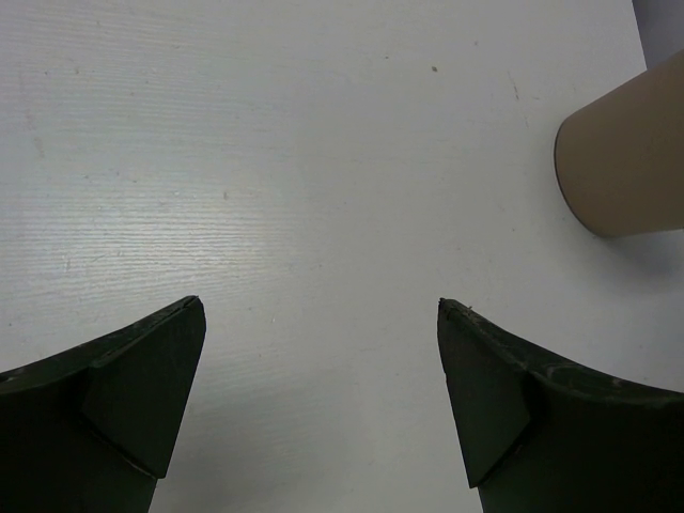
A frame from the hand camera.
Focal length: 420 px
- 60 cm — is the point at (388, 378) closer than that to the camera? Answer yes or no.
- yes
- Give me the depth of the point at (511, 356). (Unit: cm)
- That's 9.1 cm.
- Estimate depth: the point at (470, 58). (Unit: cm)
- I'd say 43.5 cm.
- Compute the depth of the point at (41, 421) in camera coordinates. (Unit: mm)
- About 68 mm.
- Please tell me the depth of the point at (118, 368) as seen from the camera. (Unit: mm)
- The depth is 91 mm.
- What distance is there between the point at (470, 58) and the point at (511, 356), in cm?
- Roughly 42.8 cm.
